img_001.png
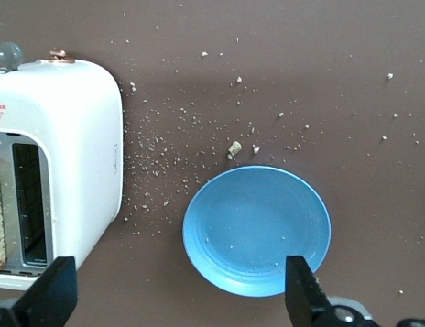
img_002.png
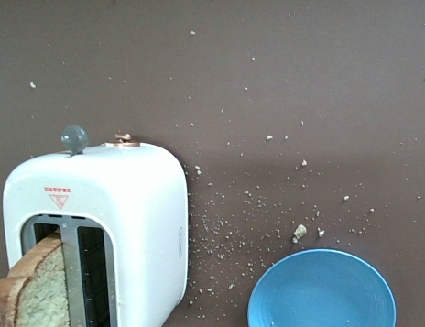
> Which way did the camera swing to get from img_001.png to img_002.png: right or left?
left
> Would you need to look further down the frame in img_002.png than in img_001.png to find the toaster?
yes
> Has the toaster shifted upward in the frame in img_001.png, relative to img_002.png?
yes
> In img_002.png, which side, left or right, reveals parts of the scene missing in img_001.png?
left
